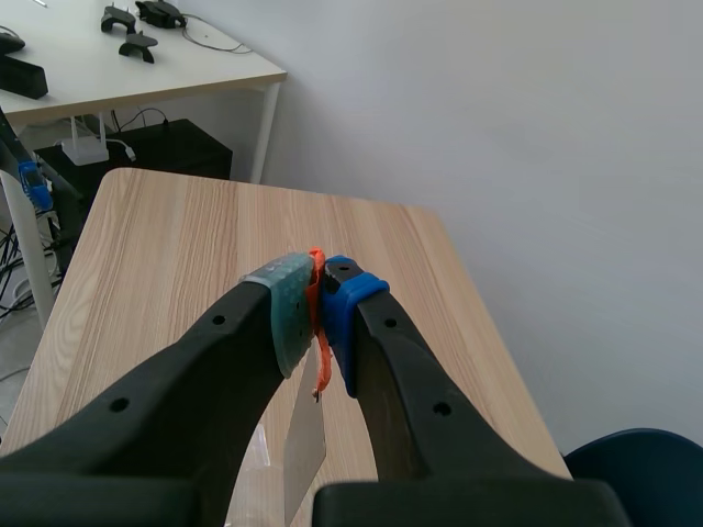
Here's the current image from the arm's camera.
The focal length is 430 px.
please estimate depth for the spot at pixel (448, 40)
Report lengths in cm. Looks like 90.3 cm.
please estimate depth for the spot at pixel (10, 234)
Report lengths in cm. Looks like 119.5 cm.
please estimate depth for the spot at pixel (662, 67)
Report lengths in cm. Looks like 72.8 cm.
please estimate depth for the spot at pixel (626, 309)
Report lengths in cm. Looks like 92.9 cm.
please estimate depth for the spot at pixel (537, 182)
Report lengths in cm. Looks like 92.8 cm.
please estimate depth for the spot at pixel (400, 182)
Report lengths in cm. Looks like 112.4 cm.
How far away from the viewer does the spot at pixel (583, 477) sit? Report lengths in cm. Around 59.3 cm.
